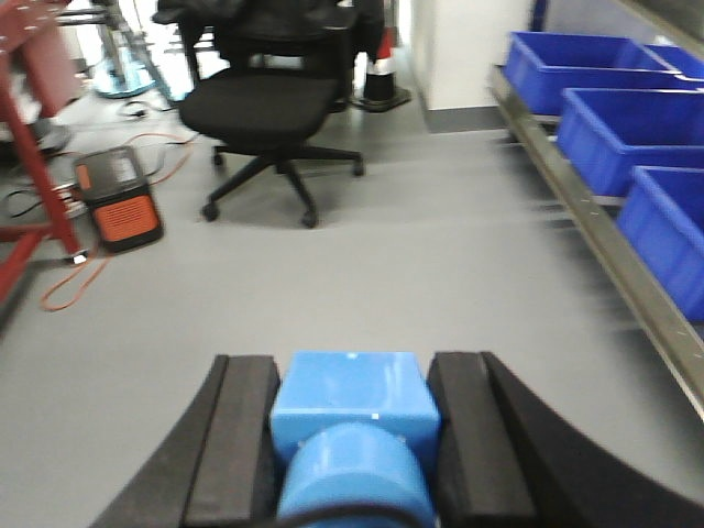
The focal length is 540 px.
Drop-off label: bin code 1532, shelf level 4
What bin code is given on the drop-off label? The bin code is 1532.
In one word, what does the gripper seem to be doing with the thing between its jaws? Holding
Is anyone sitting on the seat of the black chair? No, the seat is empty.
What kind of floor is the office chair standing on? It is standing on a smooth grey floor.
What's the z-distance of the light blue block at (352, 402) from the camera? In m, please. 0.10
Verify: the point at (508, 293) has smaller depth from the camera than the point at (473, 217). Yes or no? Yes
